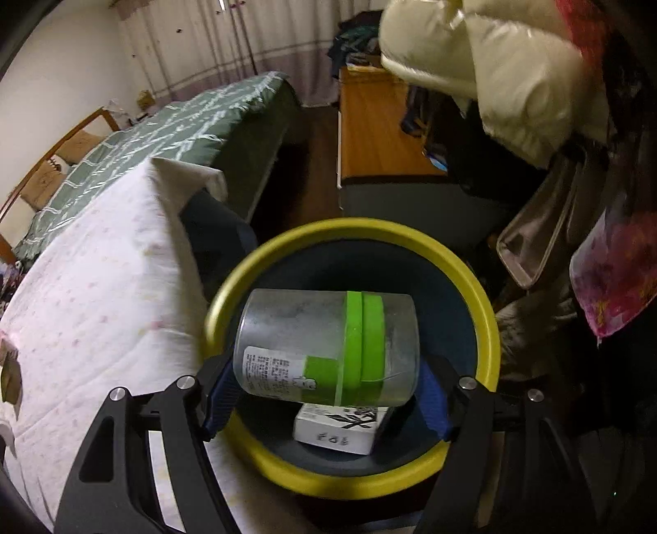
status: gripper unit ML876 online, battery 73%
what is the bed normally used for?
It's used for sleeping or resting on.
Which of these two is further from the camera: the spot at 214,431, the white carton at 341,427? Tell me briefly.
The white carton at 341,427 lies farther out.
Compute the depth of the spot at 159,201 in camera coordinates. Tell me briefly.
It's 240 mm away.
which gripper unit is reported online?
ML876
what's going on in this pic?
A gripper is over a yellow-rimmed round container holding a clear jar and a small white box, in a bedroom with a bed and hanging bags and clothes.
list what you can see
plastic jar, small box, round container, bed, curtains, hanging bags, puffy jacket, white cloth
